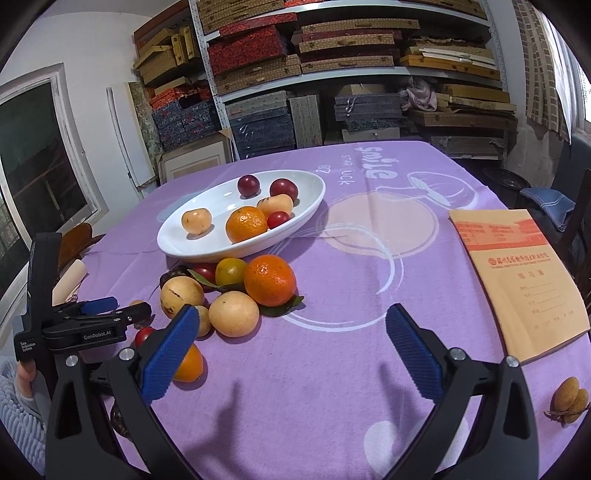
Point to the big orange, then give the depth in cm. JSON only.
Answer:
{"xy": [270, 281], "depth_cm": 18.4}

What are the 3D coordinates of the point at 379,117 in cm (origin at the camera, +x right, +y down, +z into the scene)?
(50.9, -72.3, 110.1)

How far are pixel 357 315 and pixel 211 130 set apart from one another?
62.15 inches

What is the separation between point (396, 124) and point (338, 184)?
106.0 centimetres

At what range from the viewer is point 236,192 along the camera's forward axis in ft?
1.37

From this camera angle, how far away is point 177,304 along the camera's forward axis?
0.18m

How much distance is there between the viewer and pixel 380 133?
3.750 ft

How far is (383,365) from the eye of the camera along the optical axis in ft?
0.45

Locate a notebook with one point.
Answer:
[517,273]

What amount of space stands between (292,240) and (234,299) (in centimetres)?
12.2

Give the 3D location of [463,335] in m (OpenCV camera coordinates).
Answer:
(0.137, 0.074, 0.131)

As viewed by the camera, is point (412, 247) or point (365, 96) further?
point (365, 96)

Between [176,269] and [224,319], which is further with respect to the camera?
[176,269]

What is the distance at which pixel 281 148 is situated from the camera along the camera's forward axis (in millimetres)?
1355

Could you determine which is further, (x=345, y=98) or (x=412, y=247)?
(x=345, y=98)

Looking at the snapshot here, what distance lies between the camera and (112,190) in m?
1.13

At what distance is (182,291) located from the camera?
189 millimetres

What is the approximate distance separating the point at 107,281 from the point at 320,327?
37.6cm

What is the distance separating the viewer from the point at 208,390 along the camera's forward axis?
0.471 ft
